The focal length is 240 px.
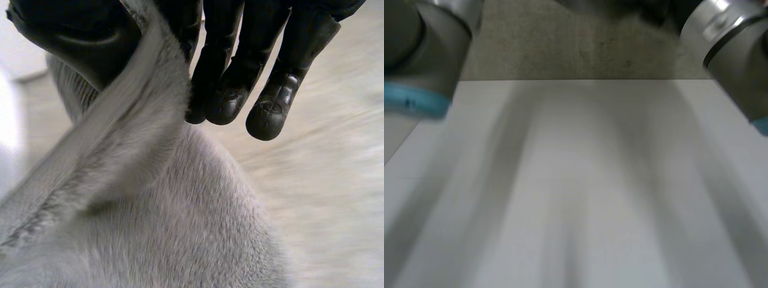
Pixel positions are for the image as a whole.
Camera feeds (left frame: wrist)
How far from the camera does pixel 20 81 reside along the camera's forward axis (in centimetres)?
82.3

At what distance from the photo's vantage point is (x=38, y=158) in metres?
0.70

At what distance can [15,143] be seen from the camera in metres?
0.69

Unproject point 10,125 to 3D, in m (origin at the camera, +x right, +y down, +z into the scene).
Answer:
(-0.538, -0.049, 0.702)

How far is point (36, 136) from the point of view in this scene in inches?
28.80

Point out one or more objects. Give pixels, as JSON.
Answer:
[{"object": "towel", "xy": [181, 228]}]

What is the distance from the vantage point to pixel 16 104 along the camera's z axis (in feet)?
2.54

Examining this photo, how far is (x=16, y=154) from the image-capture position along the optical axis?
2.231 ft

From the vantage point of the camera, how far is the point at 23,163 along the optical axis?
69.0 centimetres

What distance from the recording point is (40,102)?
79.0 cm
